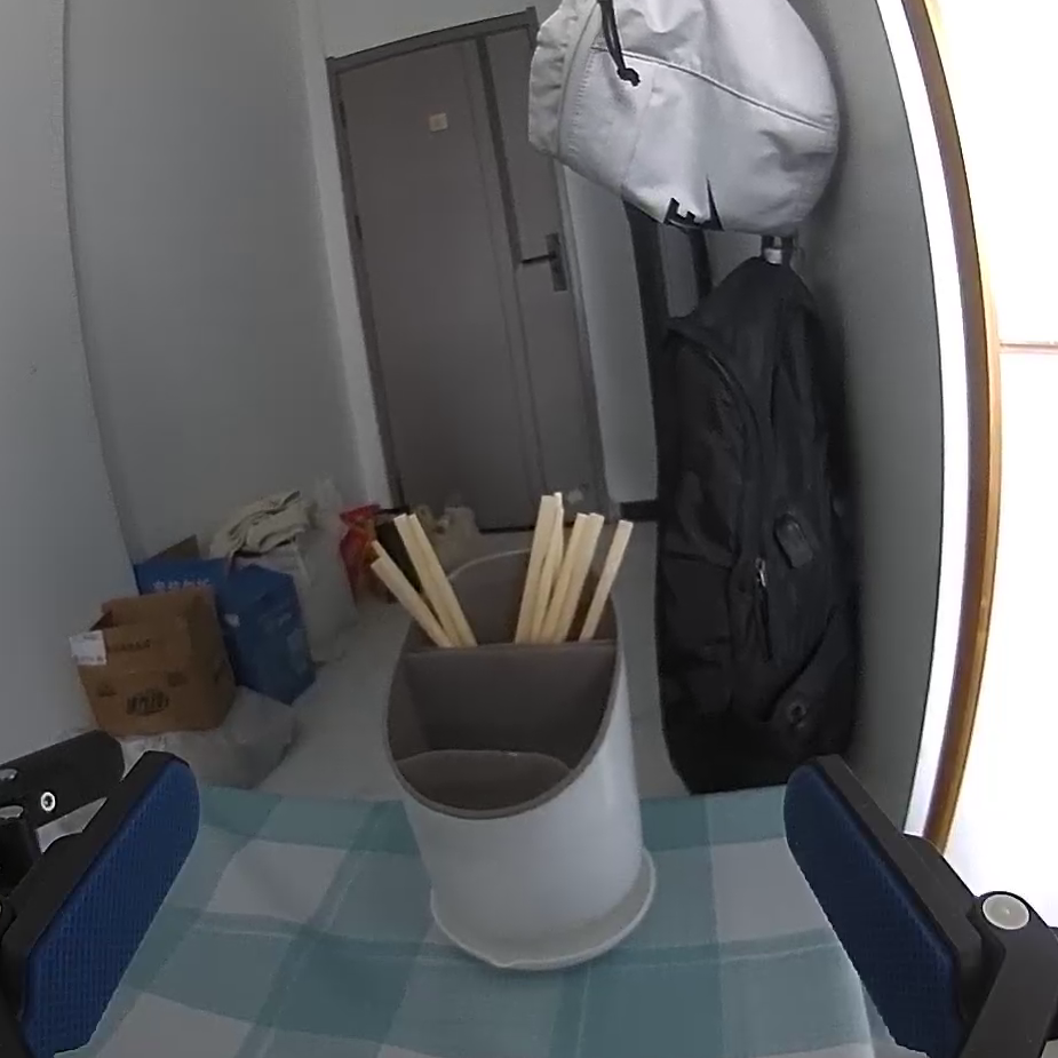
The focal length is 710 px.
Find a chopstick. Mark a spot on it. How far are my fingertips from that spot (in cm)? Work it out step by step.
Where the fingertips would meet: pixel (501, 750), depth ≈ 12.9 cm
Chopstick: pixel (390, 571), depth ≈ 34.2 cm
Ahead = object depth − fingertip depth = 34.2 − 12.9 = 21.3 cm
Right of the fingertips ≈ -5.2 cm
Down from the fingertips ≈ -2.9 cm
Total distance = √(ahead² + right² + down²) = √(21.3² + (-5.2)² + (-2.9)²) = 22.1 cm
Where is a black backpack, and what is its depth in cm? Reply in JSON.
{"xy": [758, 581], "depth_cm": 49.8}
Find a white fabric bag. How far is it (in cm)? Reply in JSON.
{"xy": [682, 86], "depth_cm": 39.5}
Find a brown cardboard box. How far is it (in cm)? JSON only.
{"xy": [154, 665], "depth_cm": 116.8}
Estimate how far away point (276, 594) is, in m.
1.529
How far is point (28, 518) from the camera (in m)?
1.128
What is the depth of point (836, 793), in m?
0.091
